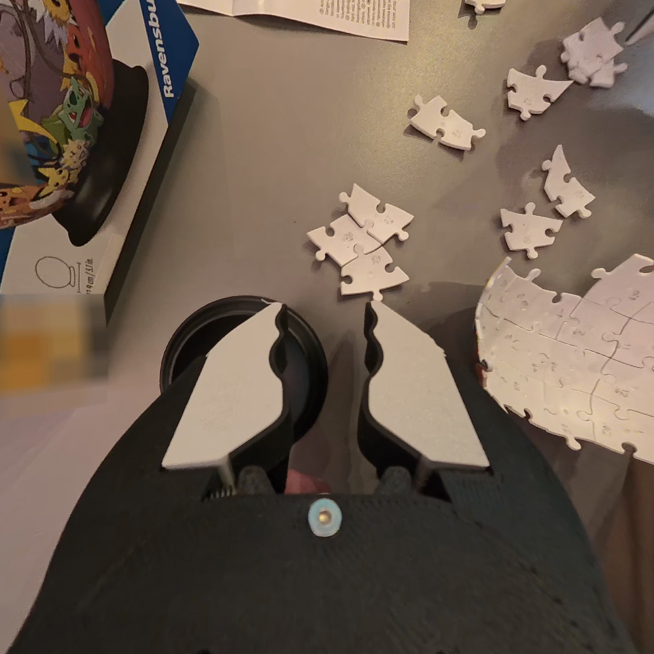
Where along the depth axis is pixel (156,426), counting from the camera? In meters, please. 0.069 m.
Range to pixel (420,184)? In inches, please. The camera is 6.6 in from pixel (420,184).
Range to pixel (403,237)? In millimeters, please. About 162 mm.
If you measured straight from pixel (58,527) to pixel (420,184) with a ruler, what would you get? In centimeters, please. Approximately 27.8 cm.
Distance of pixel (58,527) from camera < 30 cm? yes
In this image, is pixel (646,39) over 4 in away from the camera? yes
